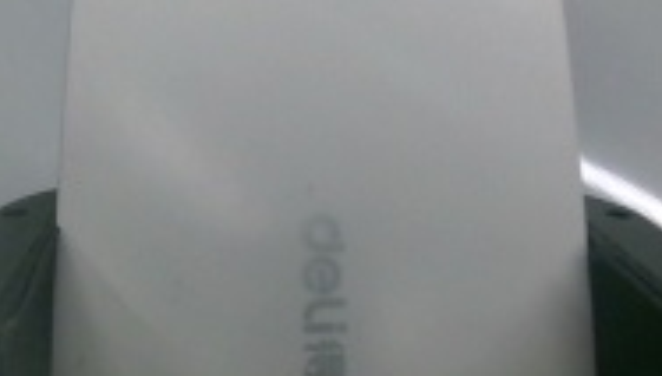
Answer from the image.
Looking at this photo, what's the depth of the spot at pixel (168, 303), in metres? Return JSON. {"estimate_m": 0.083}
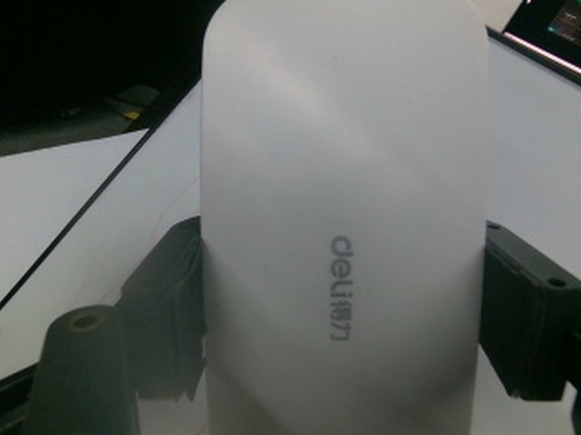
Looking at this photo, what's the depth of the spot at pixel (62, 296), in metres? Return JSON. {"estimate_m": 0.188}
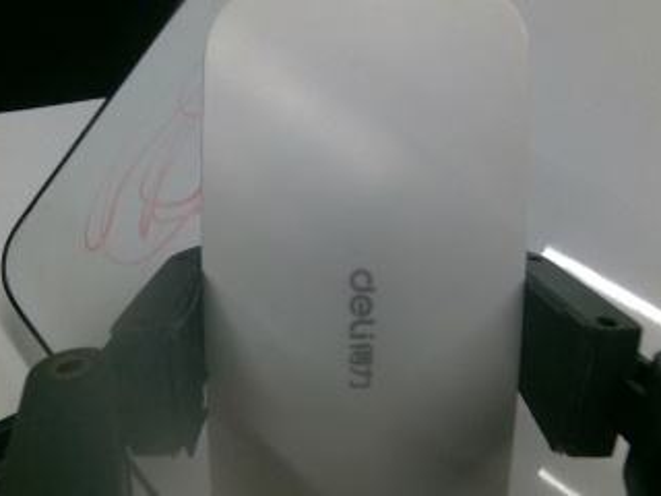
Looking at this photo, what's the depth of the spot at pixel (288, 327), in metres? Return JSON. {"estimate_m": 0.081}
